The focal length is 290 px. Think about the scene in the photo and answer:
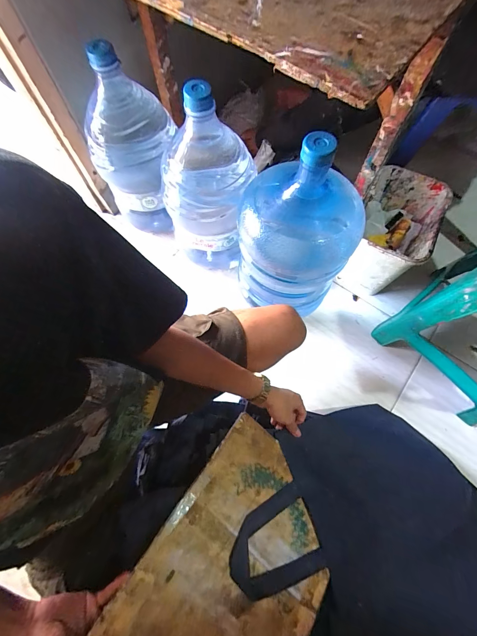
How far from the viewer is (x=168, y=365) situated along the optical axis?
1.561ft

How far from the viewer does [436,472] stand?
0.656 m

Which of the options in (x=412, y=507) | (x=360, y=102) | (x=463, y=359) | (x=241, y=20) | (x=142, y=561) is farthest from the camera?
(x=463, y=359)

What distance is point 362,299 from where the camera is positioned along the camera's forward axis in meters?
0.897

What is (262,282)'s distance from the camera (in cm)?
68.1

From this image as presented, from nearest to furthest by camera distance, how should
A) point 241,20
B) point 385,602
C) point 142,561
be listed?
point 241,20
point 142,561
point 385,602

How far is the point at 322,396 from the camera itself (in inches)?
31.55

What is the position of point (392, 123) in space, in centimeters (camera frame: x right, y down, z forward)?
(25.9, -32.8, 48.3)

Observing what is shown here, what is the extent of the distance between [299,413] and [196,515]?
0.892ft

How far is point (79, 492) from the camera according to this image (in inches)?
14.47

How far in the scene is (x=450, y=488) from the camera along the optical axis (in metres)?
0.641

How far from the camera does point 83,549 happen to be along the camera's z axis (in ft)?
1.474

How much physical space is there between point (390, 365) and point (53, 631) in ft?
2.780

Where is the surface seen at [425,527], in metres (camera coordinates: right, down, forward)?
(0.387, 0.434, 0.593)

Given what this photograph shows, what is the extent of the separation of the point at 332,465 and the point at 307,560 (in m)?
0.166

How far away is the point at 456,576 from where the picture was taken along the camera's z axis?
0.558 metres

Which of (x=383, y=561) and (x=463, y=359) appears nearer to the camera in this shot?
(x=383, y=561)

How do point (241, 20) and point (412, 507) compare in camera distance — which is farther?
point (412, 507)

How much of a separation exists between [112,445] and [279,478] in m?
0.316

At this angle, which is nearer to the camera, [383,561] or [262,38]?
[262,38]

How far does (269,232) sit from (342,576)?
0.670 m

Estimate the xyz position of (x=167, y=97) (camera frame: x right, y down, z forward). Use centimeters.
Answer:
(-19.9, -61.8, 80.4)

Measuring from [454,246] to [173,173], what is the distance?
91.0cm
